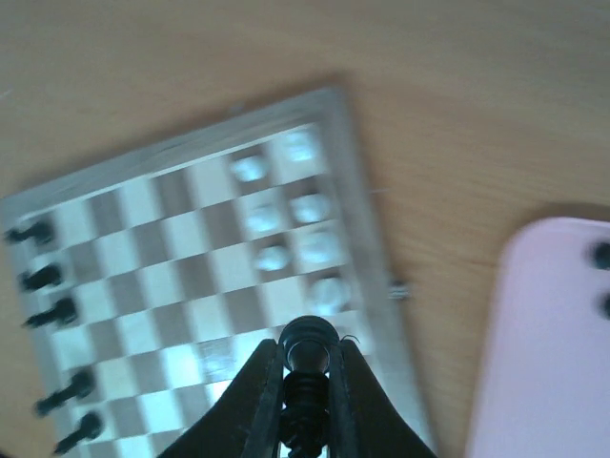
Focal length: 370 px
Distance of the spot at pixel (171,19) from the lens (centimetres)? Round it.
28 centimetres, roughly.
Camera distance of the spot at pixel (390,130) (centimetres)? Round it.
The spot at pixel (390,130) sits about 26 centimetres away.
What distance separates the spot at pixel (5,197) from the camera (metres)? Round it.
It's roughly 0.29 metres from the lens.
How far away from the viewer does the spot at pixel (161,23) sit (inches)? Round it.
Around 11 inches.
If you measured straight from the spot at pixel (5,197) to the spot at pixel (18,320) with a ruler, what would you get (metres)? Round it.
That's roughly 0.11 metres.
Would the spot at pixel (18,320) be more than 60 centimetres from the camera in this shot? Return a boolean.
false
